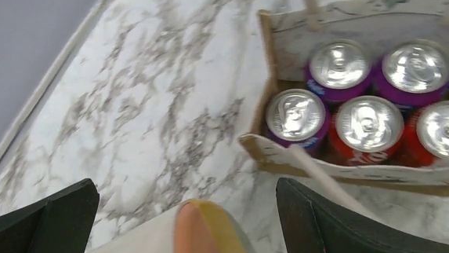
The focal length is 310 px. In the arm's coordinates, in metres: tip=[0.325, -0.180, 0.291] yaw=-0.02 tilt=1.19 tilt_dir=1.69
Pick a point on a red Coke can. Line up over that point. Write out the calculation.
Red Coke can: at (367, 122)
Spot straight below the gripper: (260, 219)
Gap right in the picture: about 0.118 m
Gap up in the picture: about 0.075 m
Picture right, in the arm's axes = (cos(yaw), sin(yaw)) = (cos(-0.02), sin(-0.02)) = (1.000, -0.020)
Picture up, in the arm's axes = (-sin(yaw), cos(yaw)) = (0.020, 1.000)
Move = gap right * picture right + gap up * picture up = 0.118 * (1.000, -0.020) + 0.075 * (0.020, 1.000) = (0.119, 0.073) m
New position = tip + move = (0.325, -0.180) + (0.119, 0.073) = (0.444, -0.107) m
Distance to move = sqrt(0.119^2 + 0.073^2) = 0.140 m
Already lined up (within 0.02 m)? 0.140 >= 0.02, so no
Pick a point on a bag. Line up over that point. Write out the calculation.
Bag: at (382, 20)
Spot straight below the gripper: (260, 219)
Gap right in the picture: about 0.144 m
Gap up in the picture: about 0.173 m
Picture right, in the arm's axes = (cos(yaw), sin(yaw)) = (cos(-0.02), sin(-0.02)) = (1.000, -0.020)
Picture up, in the arm's axes = (-sin(yaw), cos(yaw)) = (0.020, 1.000)
Move = gap right * picture right + gap up * picture up = 0.144 * (1.000, -0.020) + 0.173 * (0.020, 1.000) = (0.147, 0.170) m
New position = tip + move = (0.325, -0.180) + (0.147, 0.170) = (0.472, -0.010) m
Distance to move = sqrt(0.147^2 + 0.170^2) = 0.225 m
Already lined up (within 0.02 m)? 0.225 >= 0.02, so no
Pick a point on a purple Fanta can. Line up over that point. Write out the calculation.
Purple Fanta can: at (411, 75)
Spot straight below the gripper: (260, 219)
Gap right in the picture: about 0.161 m
Gap up in the picture: about 0.116 m
Picture right, in the arm's axes = (cos(yaw), sin(yaw)) = (cos(-0.02), sin(-0.02)) = (1.000, -0.020)
Picture up, in the arm's axes = (-sin(yaw), cos(yaw)) = (0.020, 1.000)
Move = gap right * picture right + gap up * picture up = 0.161 * (1.000, -0.020) + 0.116 * (0.020, 1.000) = (0.163, 0.113) m
New position = tip + move = (0.325, -0.180) + (0.163, 0.113) = (0.488, -0.067) m
Distance to move = sqrt(0.163^2 + 0.113^2) = 0.198 m
Already lined up (within 0.02 m)? 0.198 >= 0.02, so no
